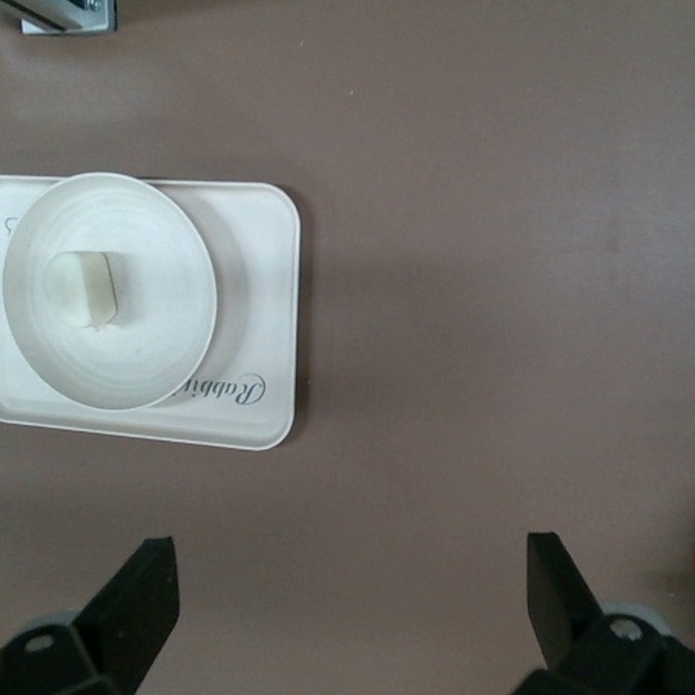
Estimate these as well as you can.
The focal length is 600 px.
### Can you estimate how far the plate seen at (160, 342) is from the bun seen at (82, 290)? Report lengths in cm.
7.8 centimetres.

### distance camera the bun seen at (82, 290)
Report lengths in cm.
50.1 centimetres.

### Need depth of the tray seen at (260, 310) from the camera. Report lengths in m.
0.493 metres.

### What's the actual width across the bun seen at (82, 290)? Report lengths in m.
0.058 metres.

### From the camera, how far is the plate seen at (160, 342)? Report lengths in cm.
51.2 centimetres.

